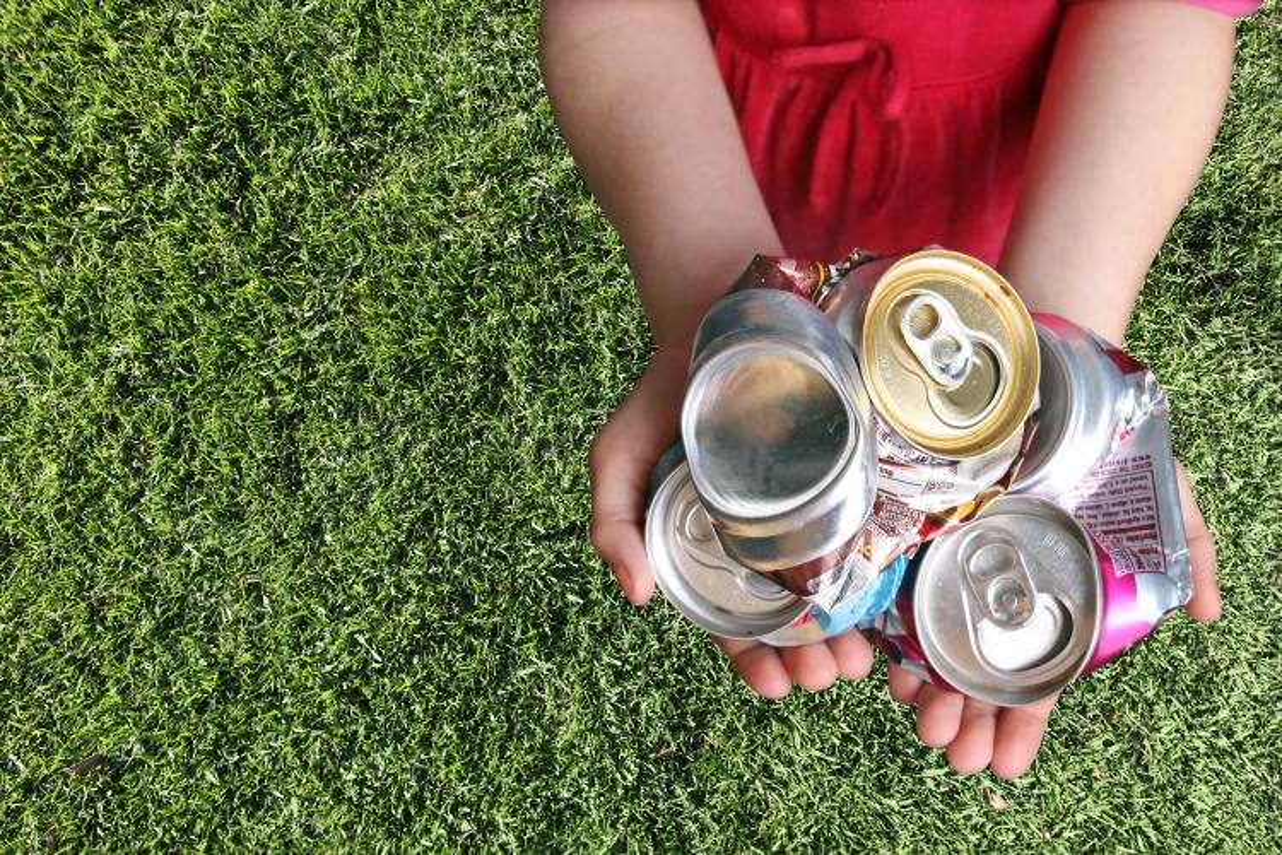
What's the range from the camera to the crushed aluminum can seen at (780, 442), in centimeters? Depth: 39.8 centimeters.
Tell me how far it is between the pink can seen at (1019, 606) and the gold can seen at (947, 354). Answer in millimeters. About 103 millimeters, straight-line.
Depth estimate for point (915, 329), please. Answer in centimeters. Its depth is about 41.4 centimeters.
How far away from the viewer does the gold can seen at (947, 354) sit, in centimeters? The gold can seen at (947, 354) sits about 41.4 centimeters away.
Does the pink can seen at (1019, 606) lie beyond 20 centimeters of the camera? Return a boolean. true
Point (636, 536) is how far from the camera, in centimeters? It's 48.6 centimeters away.
